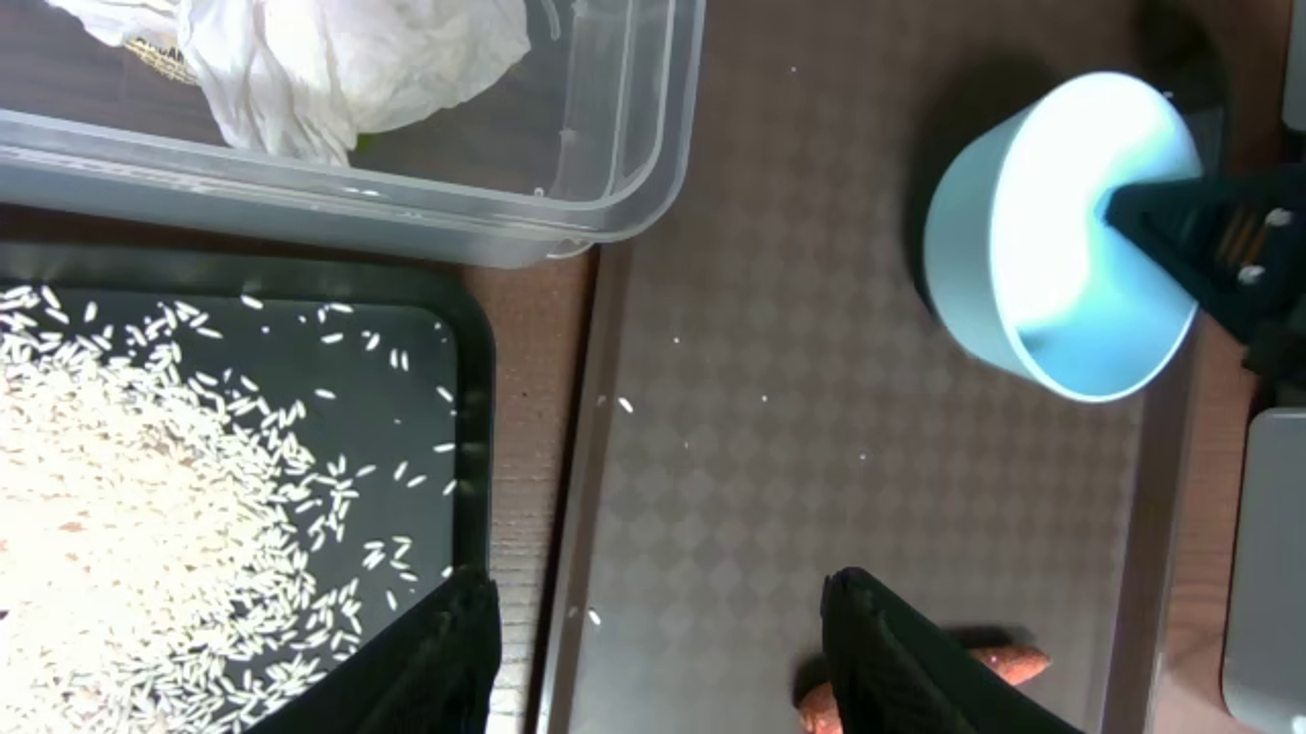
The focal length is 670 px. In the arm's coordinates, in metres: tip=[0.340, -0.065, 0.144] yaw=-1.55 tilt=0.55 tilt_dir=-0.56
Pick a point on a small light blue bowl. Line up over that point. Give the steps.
Small light blue bowl: pixel (1058, 304)
Where the gripper would land: (521, 457)
Error right in the image ≈ 0.232 m
Error up in the image ≈ 0.061 m
Image right, in the arm's axes = (cos(yaw), sin(yaw)) = (cos(-1.55), sin(-1.55)) = (0.021, -1.000)
Image up, in the arm's axes = (-sin(yaw), cos(yaw)) = (1.000, 0.021)
Move = error right × image right + error up × image up = 0.232 × (0.021, -1.000) + 0.061 × (1.000, 0.021) = (0.066, -0.231) m
Target = tip + move = (0.340, -0.065) + (0.066, -0.231) = (0.406, -0.296) m
Length of the move = √(0.066² + (-0.231)²) = 0.240 m
Already lined up (within 0.02 m)? 0.240 ≥ 0.02, so no
